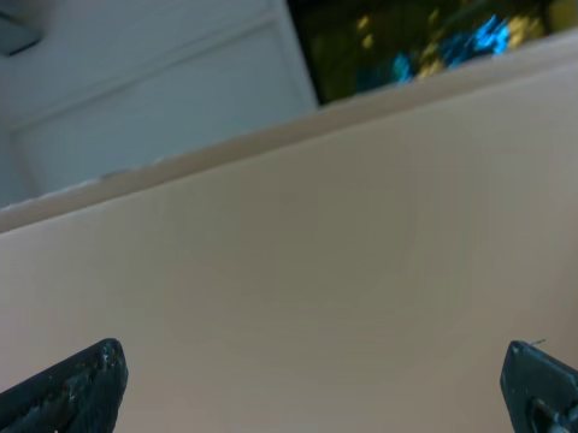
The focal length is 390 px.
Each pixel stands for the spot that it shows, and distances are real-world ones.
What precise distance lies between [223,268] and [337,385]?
0.742 ft

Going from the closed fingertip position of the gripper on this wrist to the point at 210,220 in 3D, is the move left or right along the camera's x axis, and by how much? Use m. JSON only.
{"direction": "left", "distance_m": 0.112}

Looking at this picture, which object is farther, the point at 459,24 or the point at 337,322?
the point at 459,24

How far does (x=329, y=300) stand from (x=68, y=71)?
2.443 meters

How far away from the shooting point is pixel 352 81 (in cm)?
212.3

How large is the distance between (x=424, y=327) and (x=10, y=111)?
2795 millimetres

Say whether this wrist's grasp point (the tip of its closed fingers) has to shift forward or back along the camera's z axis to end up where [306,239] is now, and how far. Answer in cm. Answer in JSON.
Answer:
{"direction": "forward", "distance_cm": 42.7}

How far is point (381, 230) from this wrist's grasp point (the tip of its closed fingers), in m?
0.427

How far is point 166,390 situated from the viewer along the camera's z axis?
0.579 metres

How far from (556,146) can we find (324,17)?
1922mm

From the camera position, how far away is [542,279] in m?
0.478

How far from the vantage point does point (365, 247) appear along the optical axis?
510mm

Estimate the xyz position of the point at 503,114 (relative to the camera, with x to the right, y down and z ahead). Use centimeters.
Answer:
(26.8, -12.7, 46.7)

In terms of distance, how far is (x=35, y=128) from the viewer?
243.7cm

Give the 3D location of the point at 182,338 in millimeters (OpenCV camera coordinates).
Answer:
(-150, 174, 566)

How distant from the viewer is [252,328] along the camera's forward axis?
0.547 metres

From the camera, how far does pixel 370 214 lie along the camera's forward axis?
505 millimetres

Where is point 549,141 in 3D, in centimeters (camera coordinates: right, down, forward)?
(32.4, -9.4, 46.1)

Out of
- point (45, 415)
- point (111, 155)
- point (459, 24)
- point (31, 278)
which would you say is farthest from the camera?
point (111, 155)

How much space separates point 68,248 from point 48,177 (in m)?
2.236

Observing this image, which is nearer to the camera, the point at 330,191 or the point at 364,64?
the point at 330,191

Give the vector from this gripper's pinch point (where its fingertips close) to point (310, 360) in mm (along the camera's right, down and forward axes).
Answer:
(24, 164, 444)

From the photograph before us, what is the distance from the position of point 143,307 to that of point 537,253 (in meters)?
0.538

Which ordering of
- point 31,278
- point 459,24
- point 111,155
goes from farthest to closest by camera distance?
point 111,155, point 459,24, point 31,278

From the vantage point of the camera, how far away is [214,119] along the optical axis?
2223 millimetres

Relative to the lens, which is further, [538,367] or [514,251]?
[514,251]

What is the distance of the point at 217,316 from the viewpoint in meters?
0.554
